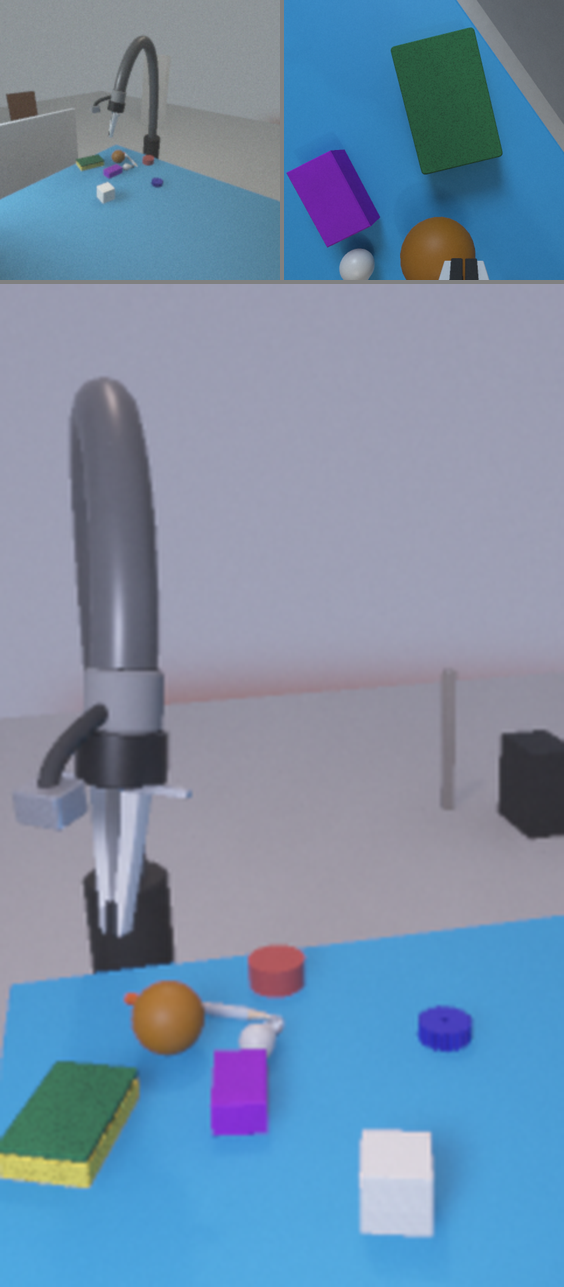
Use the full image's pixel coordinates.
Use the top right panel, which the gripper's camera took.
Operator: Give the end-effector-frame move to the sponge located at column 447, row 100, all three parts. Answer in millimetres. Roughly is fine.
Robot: left 12, up 68 and forward 102
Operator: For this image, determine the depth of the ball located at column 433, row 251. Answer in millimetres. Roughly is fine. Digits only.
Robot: 170
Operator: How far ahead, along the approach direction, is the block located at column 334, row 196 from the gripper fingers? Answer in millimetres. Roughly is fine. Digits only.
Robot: 87
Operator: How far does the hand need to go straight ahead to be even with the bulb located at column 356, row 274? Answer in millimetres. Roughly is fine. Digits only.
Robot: 76
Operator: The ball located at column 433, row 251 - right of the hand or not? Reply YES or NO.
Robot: NO.
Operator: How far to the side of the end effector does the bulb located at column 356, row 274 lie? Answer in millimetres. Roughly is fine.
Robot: left 83
